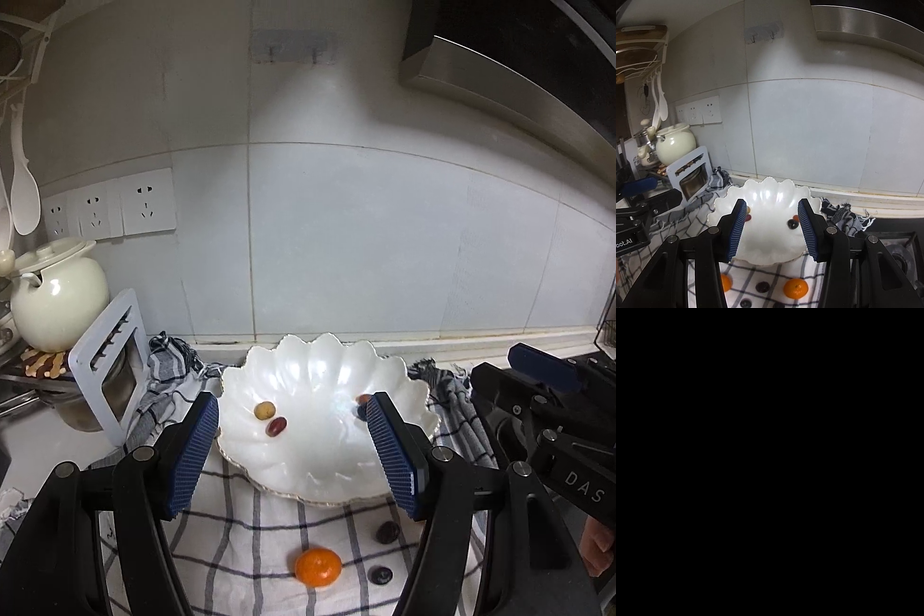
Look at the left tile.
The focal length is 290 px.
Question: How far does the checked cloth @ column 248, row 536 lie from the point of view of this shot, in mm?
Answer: 233

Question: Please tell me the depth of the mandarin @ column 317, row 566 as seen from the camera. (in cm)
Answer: 18.6

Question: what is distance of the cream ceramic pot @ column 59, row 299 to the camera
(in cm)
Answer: 25.3

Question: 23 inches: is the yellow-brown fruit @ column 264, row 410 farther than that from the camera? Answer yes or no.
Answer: no

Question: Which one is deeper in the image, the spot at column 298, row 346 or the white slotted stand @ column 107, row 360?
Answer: spot at column 298, row 346

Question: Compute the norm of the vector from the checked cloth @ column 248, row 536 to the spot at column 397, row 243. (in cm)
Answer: 43.2

